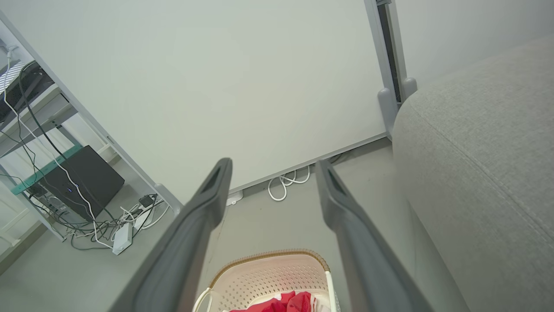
The distance between the lens and pixel (120,39) is 60.5 centimetres.
The distance between the lens and pixel (397,167) is 46.9 centimetres.
The distance between the lens and pixel (430,269) is 44.6 centimetres.
The distance between the lens and pixel (80,195) is 149.9 centimetres.
